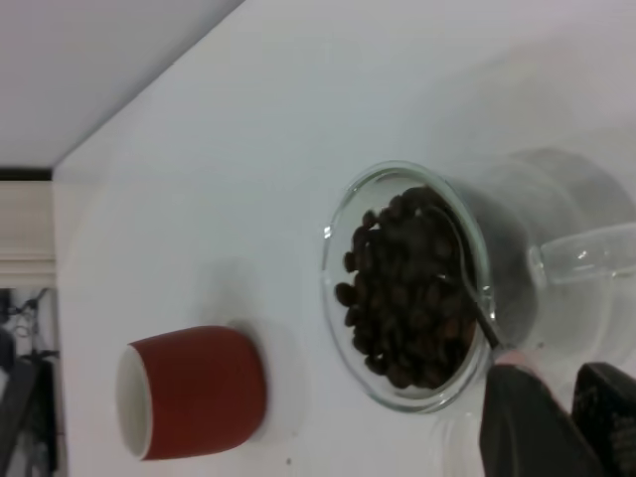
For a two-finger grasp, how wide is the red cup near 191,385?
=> Around 10.9 centimeters
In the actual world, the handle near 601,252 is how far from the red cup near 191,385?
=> Around 27.6 centimeters
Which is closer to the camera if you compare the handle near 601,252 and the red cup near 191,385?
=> The handle
